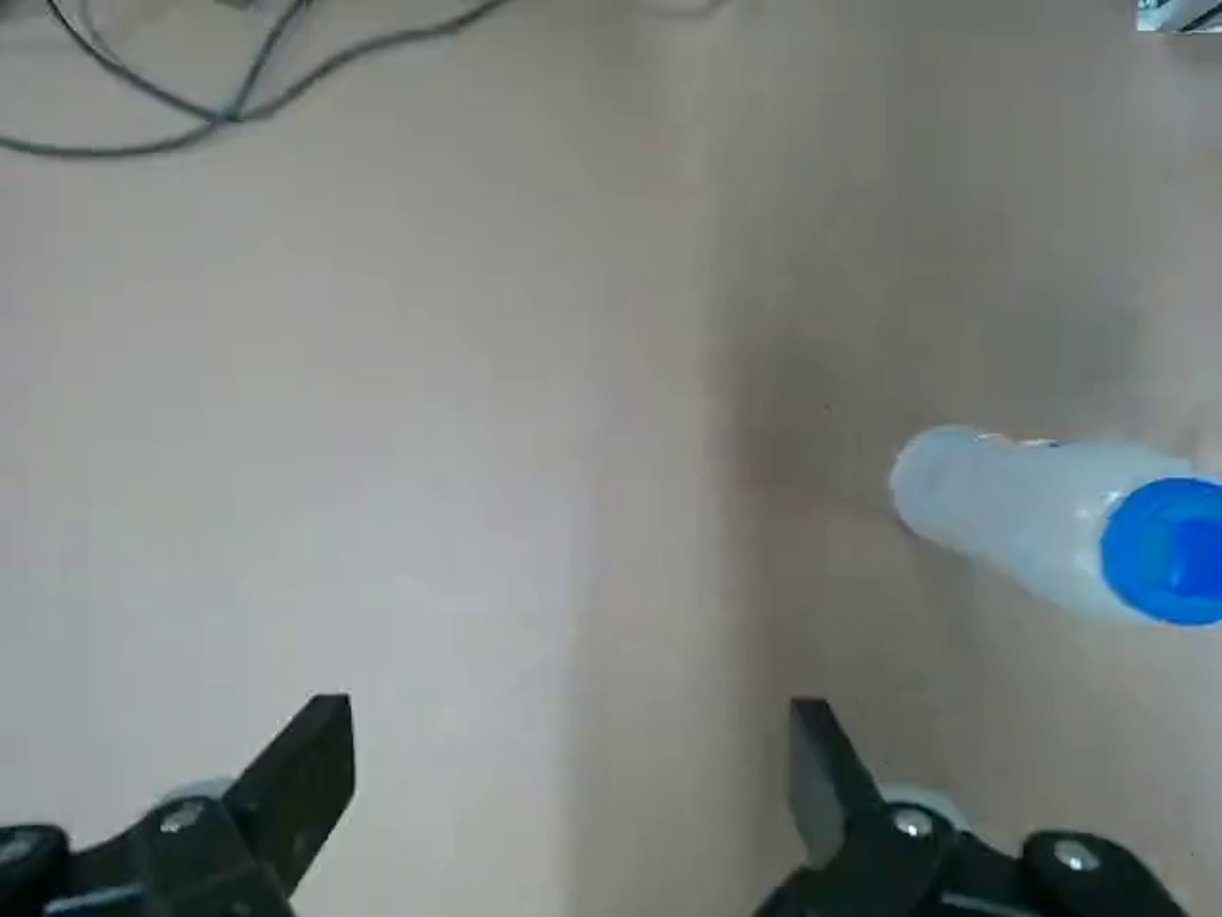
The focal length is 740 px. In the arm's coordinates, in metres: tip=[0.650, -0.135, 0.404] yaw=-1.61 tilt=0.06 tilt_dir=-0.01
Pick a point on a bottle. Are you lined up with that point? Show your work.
Bottle: at (1104, 526)
Spot straight below the gripper: (613, 498)
Offset right in the image: about 0.219 m
Offset up in the image: about 0.013 m, after correcting for the viewing angle (in raw pixels, the point is below the landing spot)
Image right, in the arm's axes = (cos(yaw), sin(yaw)) = (cos(-1.61), sin(-1.61)) = (-0.039, -0.999)
Image up, in the arm's axes = (-sin(yaw), cos(yaw)) = (0.999, -0.039)
Move = offset right * image right + offset up * image up = 0.219 * (-0.039, -0.999) + 0.013 * (0.999, -0.039) = (0.004, -0.219) m
Goal = tip + move = (0.650, -0.135) + (0.004, -0.219) = (0.654, -0.354) m
Length of the move = sqrt(0.004^2 + (-0.219)^2) = 0.219 m
Lined up (within 0.02 m)? 0.219 >= 0.02, so no
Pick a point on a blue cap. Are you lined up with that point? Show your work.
Blue cap: at (1159, 545)
Spot straight below the gripper: (613, 498)
Offset right in the image: about 0.228 m
Offset up in the image: about 0.008 m, after correcting for the viewing angle (in raw pixels, the point is below the landing spot)
Image right, in the arm's axes = (cos(yaw), sin(yaw)) = (cos(-1.61), sin(-1.61)) = (-0.039, -0.999)
Image up, in the arm's axes = (-sin(yaw), cos(yaw)) = (0.999, -0.039)
Move = offset right * image right + offset up * image up = 0.228 * (-0.039, -0.999) + 0.008 * (0.999, -0.039) = (-0.001, -0.228) m
Goal = tip + move = (0.650, -0.135) + (-0.001, -0.228) = (0.649, -0.363) m
Length of the move = sqrt((-0.001)^2 + (-0.228)^2) = 0.228 m
Lined up (within 0.02 m)? 0.228 >= 0.02, so no
